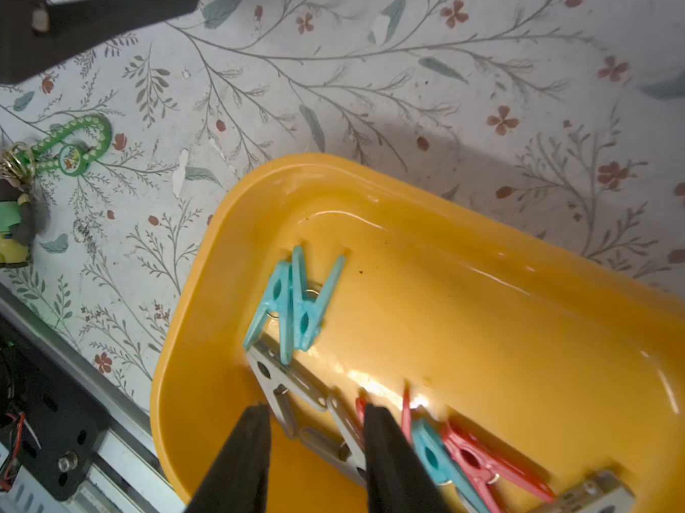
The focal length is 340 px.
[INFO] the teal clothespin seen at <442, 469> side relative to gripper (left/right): Right
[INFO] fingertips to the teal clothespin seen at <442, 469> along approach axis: 4.8 cm
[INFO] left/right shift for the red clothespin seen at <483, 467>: Right: 8.6 cm
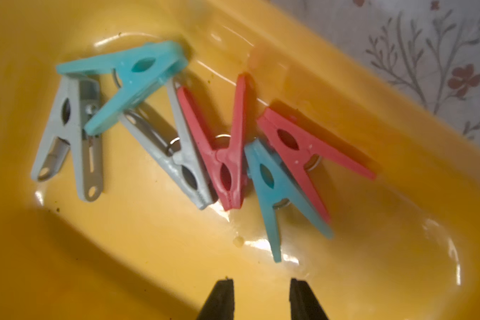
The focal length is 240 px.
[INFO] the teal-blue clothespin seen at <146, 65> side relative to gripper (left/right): Left
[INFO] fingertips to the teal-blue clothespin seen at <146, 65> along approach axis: 4.5 cm
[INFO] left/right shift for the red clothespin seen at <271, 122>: Right: 0.4 cm
